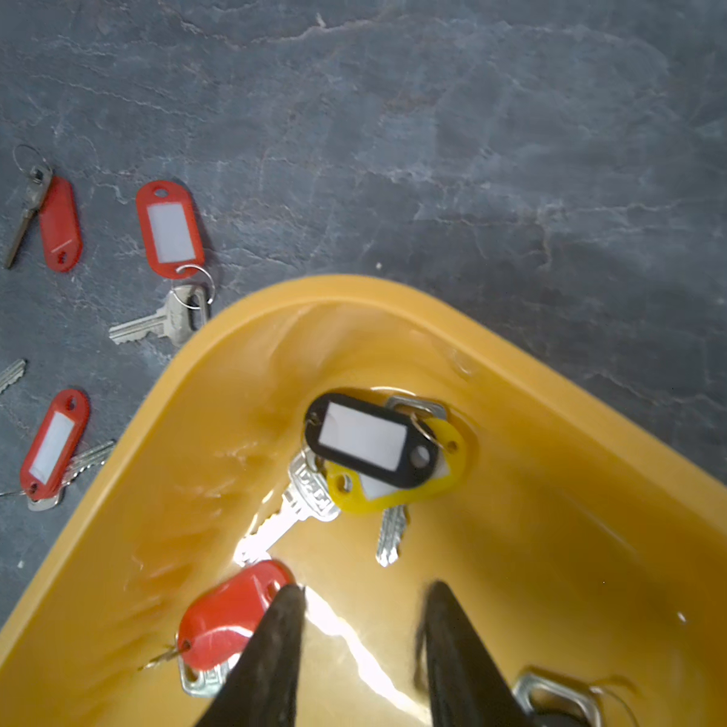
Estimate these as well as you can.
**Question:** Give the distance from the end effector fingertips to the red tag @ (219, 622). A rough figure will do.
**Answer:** Approx. 8 cm.

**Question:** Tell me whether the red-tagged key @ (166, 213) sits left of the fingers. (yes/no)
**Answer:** Yes.

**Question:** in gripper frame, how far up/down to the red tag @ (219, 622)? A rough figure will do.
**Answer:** Down 6 cm.

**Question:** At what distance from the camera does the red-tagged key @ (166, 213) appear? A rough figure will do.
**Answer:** Approx. 18 cm.

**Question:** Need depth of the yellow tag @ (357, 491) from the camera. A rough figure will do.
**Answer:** Approx. 14 cm.

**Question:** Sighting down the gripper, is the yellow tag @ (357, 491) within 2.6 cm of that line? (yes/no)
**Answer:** Yes.

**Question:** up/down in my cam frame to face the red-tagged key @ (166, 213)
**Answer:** Up.

